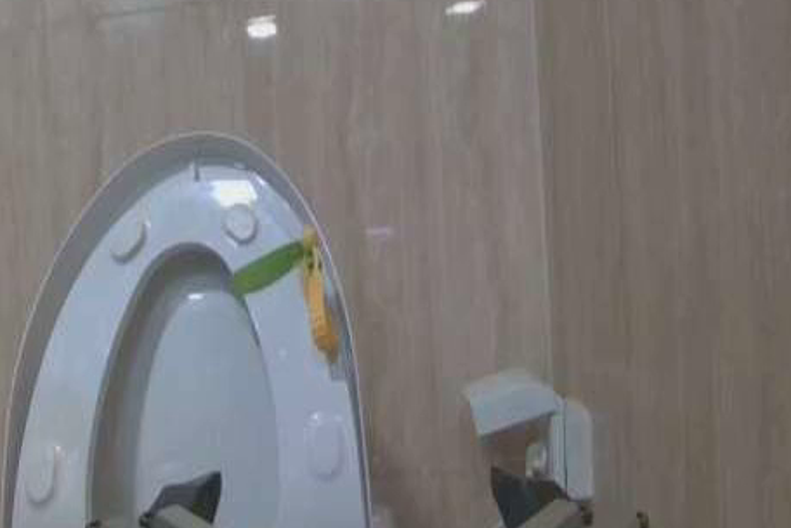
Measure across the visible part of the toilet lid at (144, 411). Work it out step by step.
Real span: about 38.2 cm
Edges: (8, 424), (356, 392)
Apparent span = sqrt((356 - 8)^2 + (424 - 392)^2) = 349 px
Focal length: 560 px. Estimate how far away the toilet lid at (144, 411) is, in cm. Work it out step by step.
Distance from the camera = focal length * real span / apparent span = 560 * 38.2 / 349 = 61.3 cm
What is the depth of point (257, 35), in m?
0.90
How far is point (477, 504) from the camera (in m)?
0.89
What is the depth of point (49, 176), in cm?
92.3
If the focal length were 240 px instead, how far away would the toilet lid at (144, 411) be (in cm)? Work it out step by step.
Distance from the camera = focal length * real span / apparent span = 240 * 38.2 / 349 = 26.3 cm
